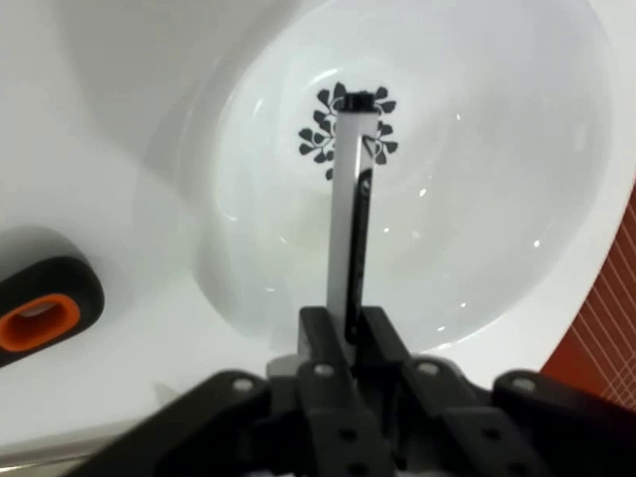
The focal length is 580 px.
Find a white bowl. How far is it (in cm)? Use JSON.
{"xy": [484, 71], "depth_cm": 23.8}
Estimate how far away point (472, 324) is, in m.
0.281
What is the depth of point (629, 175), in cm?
27.9
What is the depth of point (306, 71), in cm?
23.2
